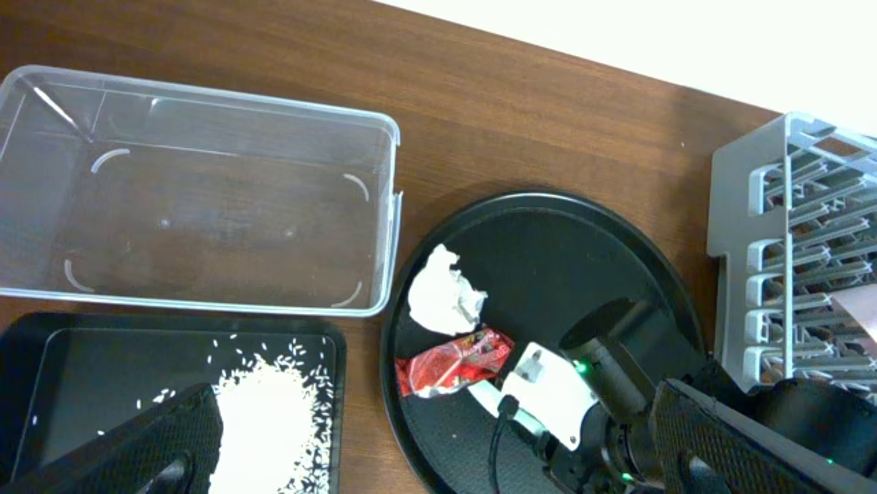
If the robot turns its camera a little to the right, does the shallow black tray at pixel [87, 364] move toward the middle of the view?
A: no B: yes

A

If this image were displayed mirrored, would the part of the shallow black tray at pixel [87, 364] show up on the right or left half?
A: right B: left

A

